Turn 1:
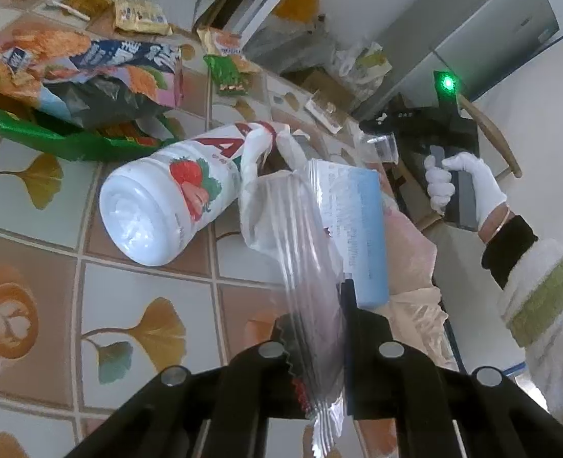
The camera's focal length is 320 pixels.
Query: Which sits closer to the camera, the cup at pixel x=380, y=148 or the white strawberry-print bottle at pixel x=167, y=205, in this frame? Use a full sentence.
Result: Looking at the cup at pixel x=380, y=148 and the white strawberry-print bottle at pixel x=167, y=205, what sits nearer the lens is the white strawberry-print bottle.
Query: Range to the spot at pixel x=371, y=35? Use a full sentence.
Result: The estimated depth of the spot at pixel x=371, y=35 from the camera is 189.9 cm.
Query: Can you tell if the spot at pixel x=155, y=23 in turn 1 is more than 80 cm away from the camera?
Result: no
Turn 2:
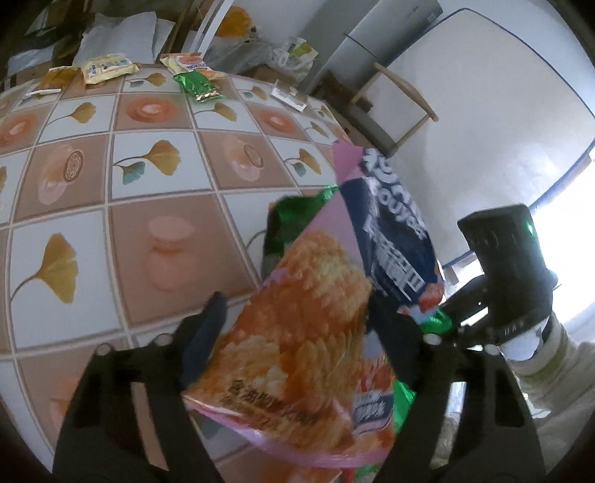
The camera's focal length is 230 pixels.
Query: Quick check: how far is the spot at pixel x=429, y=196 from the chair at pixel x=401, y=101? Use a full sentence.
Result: The distance separating the spot at pixel x=429, y=196 and the chair at pixel x=401, y=101 is roughly 73.6 cm.
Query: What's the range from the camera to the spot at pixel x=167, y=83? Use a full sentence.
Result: The camera is separated from the spot at pixel x=167, y=83 by 24.6 cm.
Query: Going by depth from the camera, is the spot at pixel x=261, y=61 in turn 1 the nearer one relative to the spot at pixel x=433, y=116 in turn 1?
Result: no
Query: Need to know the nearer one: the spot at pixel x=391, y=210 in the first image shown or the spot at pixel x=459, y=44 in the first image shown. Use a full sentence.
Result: Of the spot at pixel x=391, y=210 in the first image shown and the spot at pixel x=459, y=44 in the first image shown, the shallower in depth is the spot at pixel x=391, y=210 in the first image shown.
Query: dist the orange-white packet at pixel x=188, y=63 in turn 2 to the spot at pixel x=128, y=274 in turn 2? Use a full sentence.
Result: As the crow flies, the orange-white packet at pixel x=188, y=63 in turn 2 to the spot at pixel x=128, y=274 in turn 2 is 35.4 cm.
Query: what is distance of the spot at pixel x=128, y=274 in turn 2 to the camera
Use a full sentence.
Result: The estimated depth of the spot at pixel x=128, y=274 in turn 2 from the camera is 11.8 cm.
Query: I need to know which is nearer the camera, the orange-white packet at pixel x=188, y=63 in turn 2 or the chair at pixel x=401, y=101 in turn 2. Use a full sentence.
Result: Of the orange-white packet at pixel x=188, y=63 in turn 2 and the chair at pixel x=401, y=101 in turn 2, the camera is closer to the orange-white packet.
